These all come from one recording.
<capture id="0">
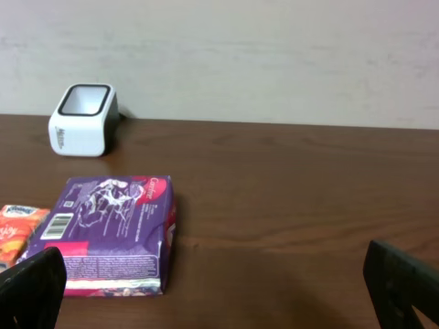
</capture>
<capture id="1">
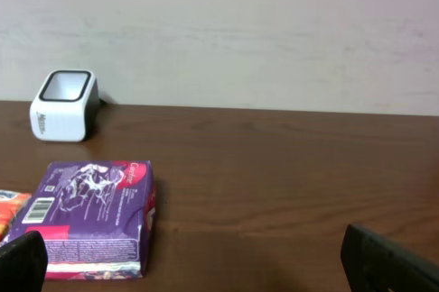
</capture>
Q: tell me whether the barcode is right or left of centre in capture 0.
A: Left.
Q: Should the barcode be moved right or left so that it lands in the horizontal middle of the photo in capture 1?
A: Right.
